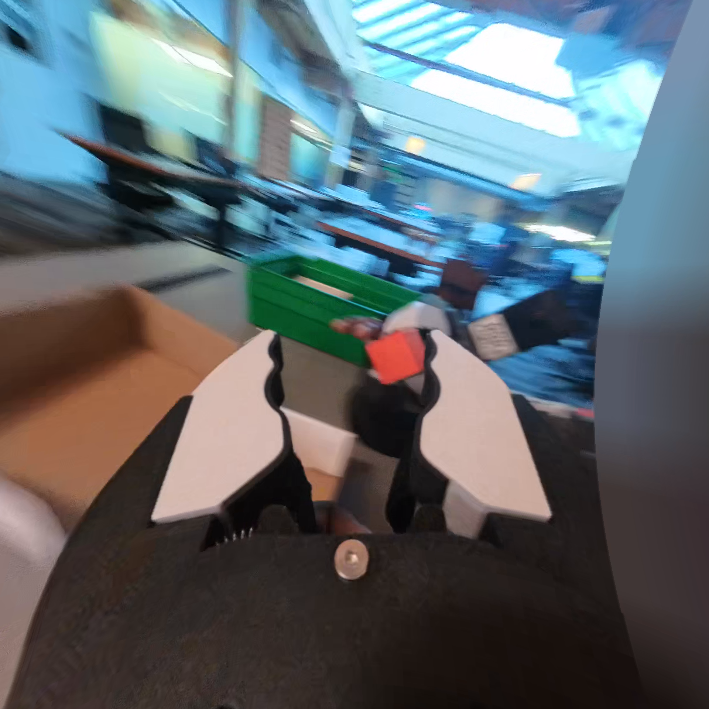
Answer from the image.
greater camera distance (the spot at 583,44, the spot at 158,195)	spot at 583,44
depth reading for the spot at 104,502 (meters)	0.06
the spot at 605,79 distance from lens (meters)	3.51
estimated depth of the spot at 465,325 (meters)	0.30
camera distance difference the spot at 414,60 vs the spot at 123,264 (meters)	4.07
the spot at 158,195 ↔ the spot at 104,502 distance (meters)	3.23
